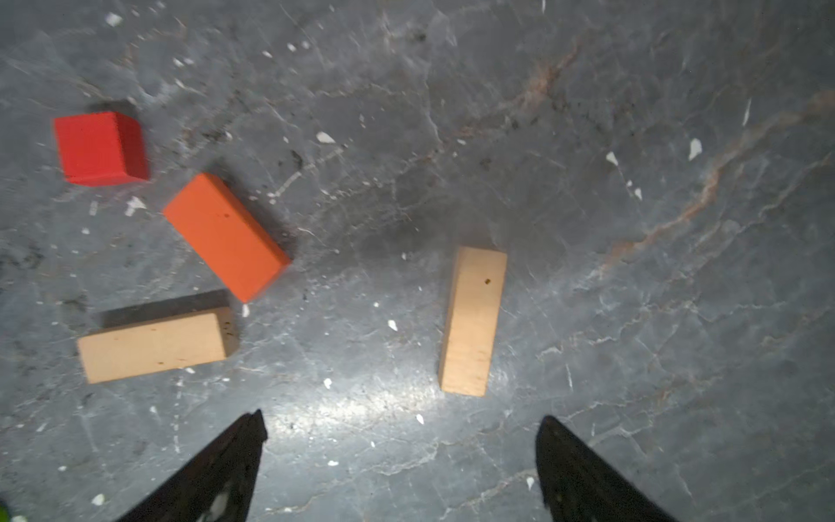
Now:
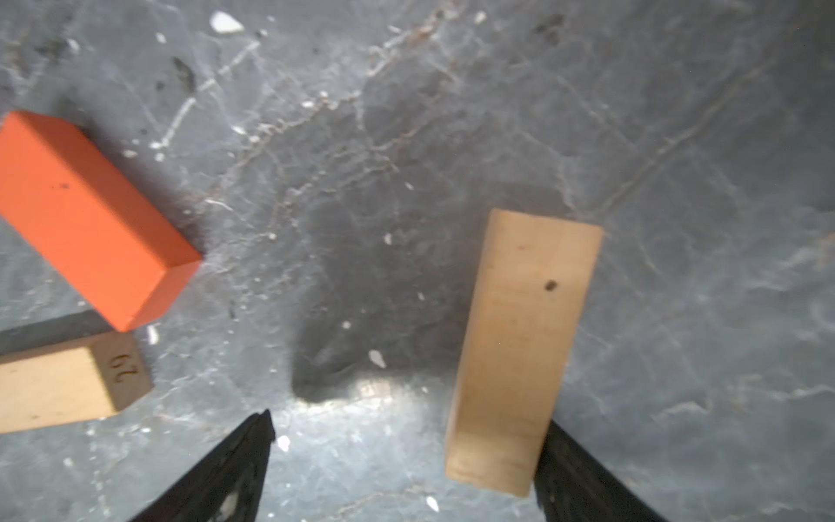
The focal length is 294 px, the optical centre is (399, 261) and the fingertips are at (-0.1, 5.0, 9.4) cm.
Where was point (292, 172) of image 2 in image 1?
[353, 217]
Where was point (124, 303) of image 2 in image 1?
[249, 285]
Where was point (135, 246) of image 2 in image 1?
[265, 251]
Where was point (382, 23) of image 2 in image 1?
[408, 150]
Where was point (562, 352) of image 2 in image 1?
[495, 315]
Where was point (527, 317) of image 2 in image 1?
[477, 297]
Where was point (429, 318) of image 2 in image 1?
[424, 301]
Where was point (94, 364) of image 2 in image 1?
[217, 324]
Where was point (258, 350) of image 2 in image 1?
[318, 320]
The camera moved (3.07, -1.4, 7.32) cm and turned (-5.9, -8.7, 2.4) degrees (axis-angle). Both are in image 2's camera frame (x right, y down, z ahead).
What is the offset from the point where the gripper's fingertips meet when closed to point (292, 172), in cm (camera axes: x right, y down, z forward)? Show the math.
In image 1: (353, 217)
Lens distortion: small
Corrected for the turn = (353, 217) rotated by (5.9, 8.7, -2.4) degrees = (395, 187)
Parallax in x = 395 - 292 = 103 px
Pixels from centre = 395 - 399 = -4 px
Depth = (focal length * move right - pixels from centre * move ahead) / parallax = (294 * 3.07 - (-4) * 7.32) / 103 = (902.58 - (-29.28)) / 103 = 931.86 / 103 = 9.0 cm
Right of the camera = (x - centre x) * depth / focal length = (292 - 399) * 9.0 / 294 = -3.3 cm
Down from the camera = (y - centre y) * depth / focal length = (172 - 261) * 9.0 / 294 = -2.7 cm
Offset = (right, down, depth) - fingertips = (-3.3, -2.7, 9.0) - (-0.1, 5.0, 9.4) = (-3.2, -7.7, -0.4) cm
Between the fingers? no
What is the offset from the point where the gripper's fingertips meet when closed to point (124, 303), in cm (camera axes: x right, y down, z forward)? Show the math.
In image 1: (249, 285)
Lens distortion: small
Corrected for the turn = (249, 285) rotated by (5.9, 8.7, -2.4) degrees = (302, 259)
Parallax in x = 302 - 124 = 178 px
Pixels from centre = 302 - 399 = -97 px
Depth = (focal length * move right - pixels from centre * move ahead) / parallax = (294 * 3.07 - (-97) * 7.32) / 178 = (902.58 - (-710.04)) / 178 = 1612.62 / 178 = 9.1 cm
Right of the camera = (x - centre x) * depth / focal length = (124 - 399) * 9.1 / 294 = -8.5 cm
Down from the camera = (y - centre y) * depth / focal length = (303 - 261) * 9.1 / 294 = 1.3 cm
Offset = (right, down, depth) - fingertips = (-8.5, 1.3, 9.1) - (-0.1, 5.0, 9.4) = (-8.4, -3.7, -0.3) cm
Between the fingers? no
